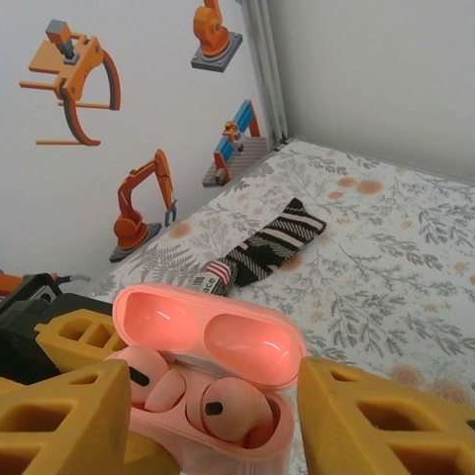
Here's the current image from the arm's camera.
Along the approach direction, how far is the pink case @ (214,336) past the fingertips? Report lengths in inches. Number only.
0.8
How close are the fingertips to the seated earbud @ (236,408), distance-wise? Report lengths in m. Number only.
0.010
